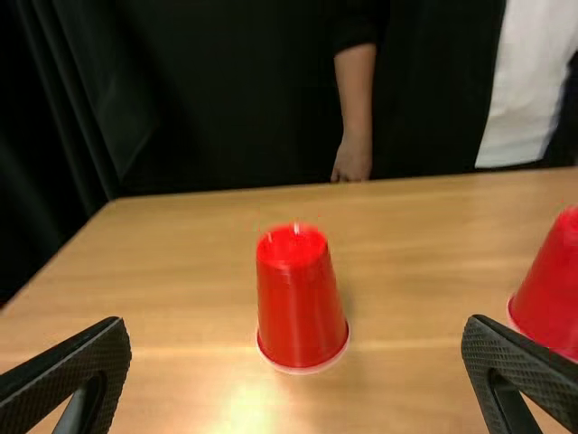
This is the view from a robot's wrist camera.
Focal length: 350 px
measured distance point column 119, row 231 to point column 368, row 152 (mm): 474
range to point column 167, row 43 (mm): 649
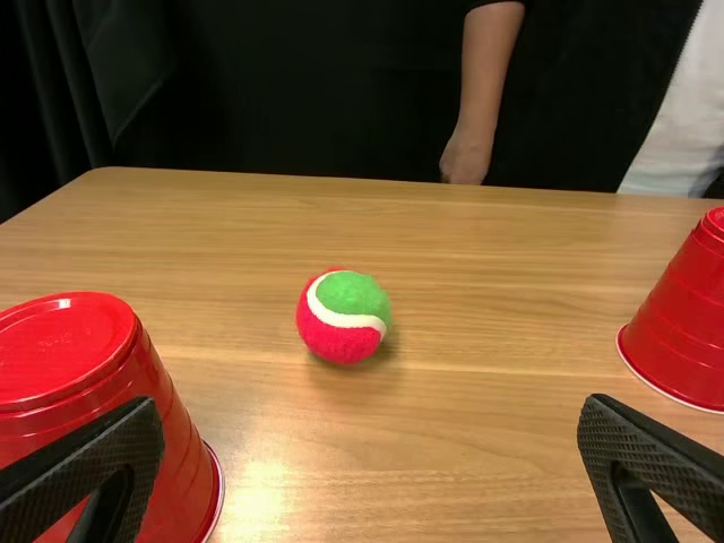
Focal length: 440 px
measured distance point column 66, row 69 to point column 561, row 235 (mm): 694
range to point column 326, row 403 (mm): 283
